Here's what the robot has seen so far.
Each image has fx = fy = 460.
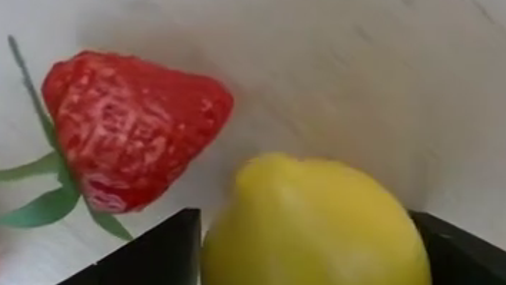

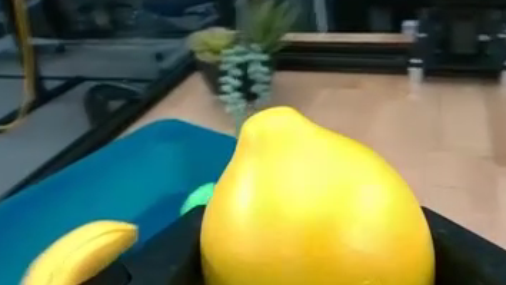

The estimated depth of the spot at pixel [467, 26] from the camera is fifty-four centimetres.
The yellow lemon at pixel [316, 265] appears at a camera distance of six centimetres.
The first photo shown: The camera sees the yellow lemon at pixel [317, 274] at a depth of eight centimetres.
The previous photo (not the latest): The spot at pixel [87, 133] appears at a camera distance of eight centimetres.
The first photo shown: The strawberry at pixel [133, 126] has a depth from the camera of eight centimetres.
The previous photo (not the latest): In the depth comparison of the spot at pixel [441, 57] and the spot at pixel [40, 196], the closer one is the spot at pixel [441, 57].
